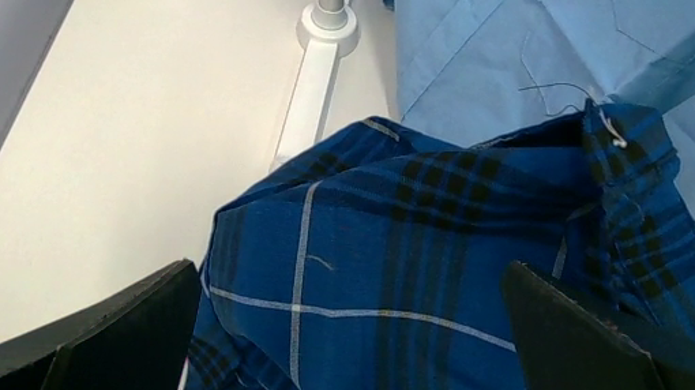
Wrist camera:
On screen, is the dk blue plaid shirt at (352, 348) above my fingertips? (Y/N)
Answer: N.
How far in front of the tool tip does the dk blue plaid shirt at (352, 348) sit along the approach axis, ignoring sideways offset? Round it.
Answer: It's 0.02 meters.
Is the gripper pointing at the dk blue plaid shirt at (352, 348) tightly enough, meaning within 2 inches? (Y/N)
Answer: N.
